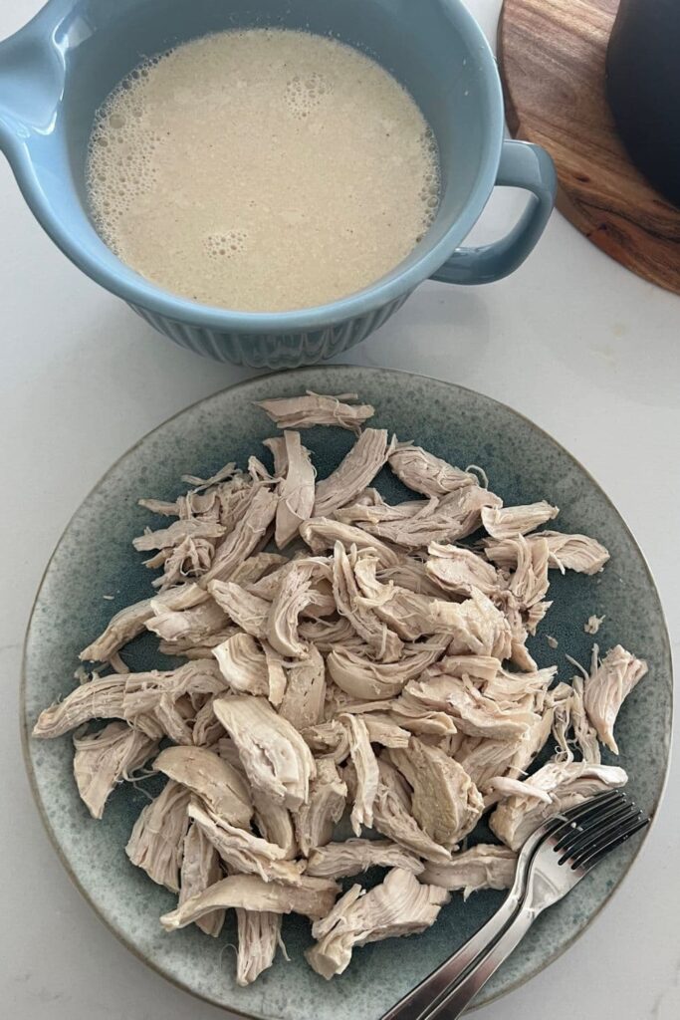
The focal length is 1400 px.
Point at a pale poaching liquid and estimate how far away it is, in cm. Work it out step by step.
Pixel: (262, 169)
Opposite edges: (88, 166), (436, 172)
Apparent span = √((436 - 88)² + (172 - 166)²) = 348 px
Real span ≈ 14.1 cm
Distance = focal length × real span / apparent span = 1400 × 14.1 / 348 = 56.7 cm
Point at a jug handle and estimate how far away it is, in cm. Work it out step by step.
Pixel: (524, 232)
Opposite edges: (473, 283), (546, 152)
Apparent span = √((546 - 473)² + (283 - 152)²) = 150 px
Real span ≈ 6.4 cm
Distance = focal length × real span / apparent span = 1400 × 6.4 / 150 = 59.7 cm
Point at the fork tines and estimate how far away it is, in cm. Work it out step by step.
Pixel: (596, 829)
Opposite edges: (556, 852), (635, 805)
Apparent span = √((635 - 556)² + (852 - 805)²) = 92 px
Real span ≈ 3.8 cm
Distance = focal length × real span / apparent span = 1400 × 3.8 / 92 = 57.8 cm
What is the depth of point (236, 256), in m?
0.56
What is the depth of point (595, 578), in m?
0.61
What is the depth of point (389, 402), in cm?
62.2
